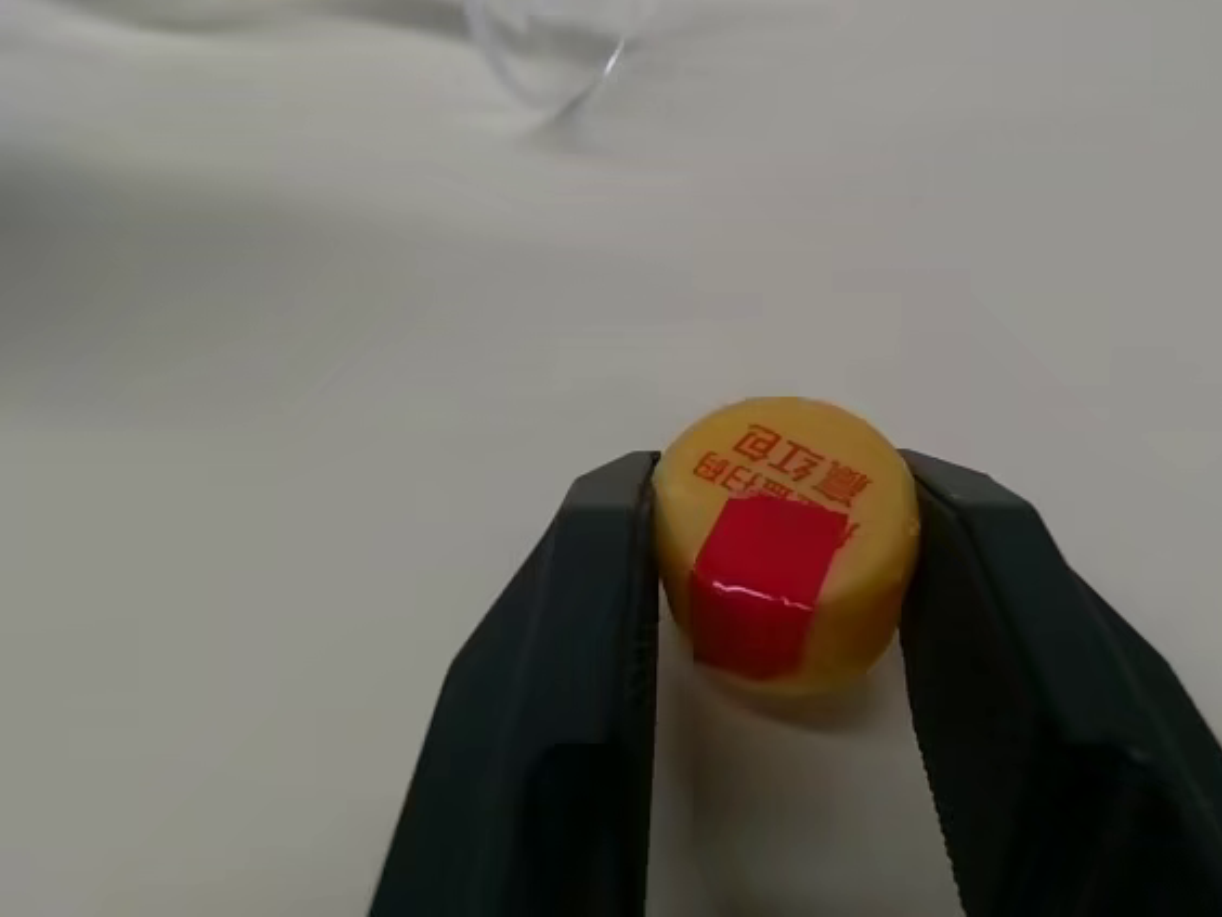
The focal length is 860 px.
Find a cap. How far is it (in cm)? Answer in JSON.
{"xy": [785, 543], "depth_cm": 8.1}
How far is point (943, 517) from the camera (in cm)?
8.0
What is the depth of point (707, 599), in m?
0.081
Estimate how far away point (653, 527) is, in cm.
8.5
